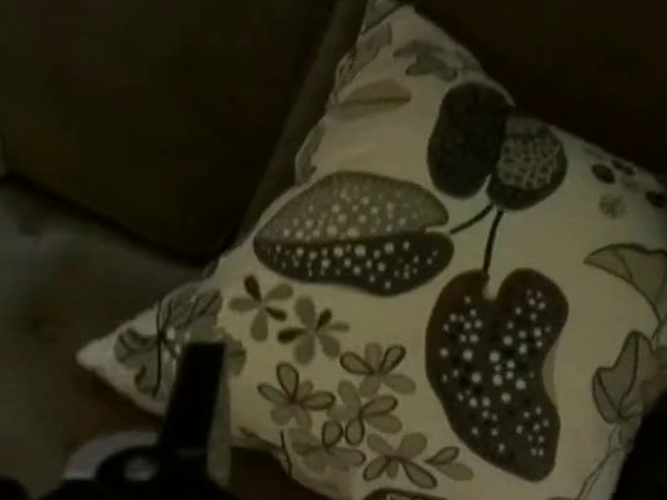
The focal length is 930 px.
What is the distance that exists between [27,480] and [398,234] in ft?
1.13

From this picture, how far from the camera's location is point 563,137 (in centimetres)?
70.9

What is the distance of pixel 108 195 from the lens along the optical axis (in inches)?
36.22

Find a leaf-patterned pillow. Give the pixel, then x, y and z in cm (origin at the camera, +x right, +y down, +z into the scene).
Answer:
(487, 291), at (10.8, 3.0, 65.5)

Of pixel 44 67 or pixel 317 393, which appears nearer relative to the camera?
pixel 317 393

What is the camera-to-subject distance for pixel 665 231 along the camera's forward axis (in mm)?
688

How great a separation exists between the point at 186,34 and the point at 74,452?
380 millimetres

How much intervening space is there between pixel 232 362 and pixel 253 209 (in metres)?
0.25

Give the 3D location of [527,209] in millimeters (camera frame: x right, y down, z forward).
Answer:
(138, -29, 668)

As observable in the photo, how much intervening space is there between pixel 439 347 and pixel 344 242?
10.0cm

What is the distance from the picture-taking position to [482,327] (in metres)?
0.65

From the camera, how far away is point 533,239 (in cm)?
66.4

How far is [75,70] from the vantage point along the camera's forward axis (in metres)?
0.86

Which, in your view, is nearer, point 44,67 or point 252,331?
point 252,331

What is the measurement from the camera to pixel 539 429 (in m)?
0.66

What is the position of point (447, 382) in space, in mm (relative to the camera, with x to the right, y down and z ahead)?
(80, 94, 654)

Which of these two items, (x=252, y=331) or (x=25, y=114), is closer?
(x=252, y=331)

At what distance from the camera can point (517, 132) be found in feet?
2.28
